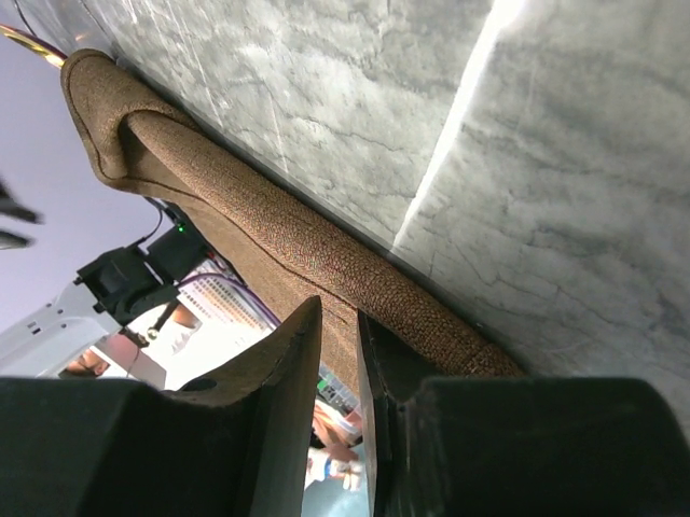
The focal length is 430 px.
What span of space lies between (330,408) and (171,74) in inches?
37.83

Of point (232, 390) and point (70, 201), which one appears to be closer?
point (232, 390)

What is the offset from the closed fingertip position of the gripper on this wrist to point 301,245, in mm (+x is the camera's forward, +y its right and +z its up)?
(-28, -10, 22)

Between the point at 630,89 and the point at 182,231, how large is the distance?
1.854ft

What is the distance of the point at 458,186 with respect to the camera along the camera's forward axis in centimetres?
6.6

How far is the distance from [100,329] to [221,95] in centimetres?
47.7

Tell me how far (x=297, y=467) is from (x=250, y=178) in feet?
0.294

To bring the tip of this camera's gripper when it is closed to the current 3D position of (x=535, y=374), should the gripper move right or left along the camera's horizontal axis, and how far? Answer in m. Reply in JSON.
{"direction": "right", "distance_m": 0.046}

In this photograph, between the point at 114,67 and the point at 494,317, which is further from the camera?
the point at 114,67

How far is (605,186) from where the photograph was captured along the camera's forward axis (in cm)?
4.6

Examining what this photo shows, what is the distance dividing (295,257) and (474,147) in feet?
0.250

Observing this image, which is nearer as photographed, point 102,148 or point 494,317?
point 494,317

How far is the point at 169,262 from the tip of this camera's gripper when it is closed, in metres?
0.448

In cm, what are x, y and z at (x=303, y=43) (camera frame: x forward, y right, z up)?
(7.1, -0.8, 3.6)

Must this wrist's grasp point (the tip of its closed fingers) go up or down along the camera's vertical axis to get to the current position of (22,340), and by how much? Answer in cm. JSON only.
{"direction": "down", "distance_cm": 7.4}

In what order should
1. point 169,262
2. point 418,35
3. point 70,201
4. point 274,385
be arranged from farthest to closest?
point 70,201, point 169,262, point 274,385, point 418,35

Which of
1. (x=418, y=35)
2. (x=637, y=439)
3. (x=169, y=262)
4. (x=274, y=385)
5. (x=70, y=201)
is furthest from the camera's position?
(x=70, y=201)

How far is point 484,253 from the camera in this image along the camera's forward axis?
75mm

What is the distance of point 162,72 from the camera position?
15.4 cm

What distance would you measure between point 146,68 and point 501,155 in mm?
163

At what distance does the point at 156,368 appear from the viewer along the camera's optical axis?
1182 mm

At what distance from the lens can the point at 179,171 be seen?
0.156m

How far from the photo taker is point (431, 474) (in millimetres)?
30

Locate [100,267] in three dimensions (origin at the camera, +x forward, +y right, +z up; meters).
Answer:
(0.502, -0.302, -0.014)

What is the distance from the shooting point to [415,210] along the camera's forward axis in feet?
0.271

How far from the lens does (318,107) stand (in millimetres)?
83

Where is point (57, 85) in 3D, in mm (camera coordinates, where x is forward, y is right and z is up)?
(612, -432, 249)
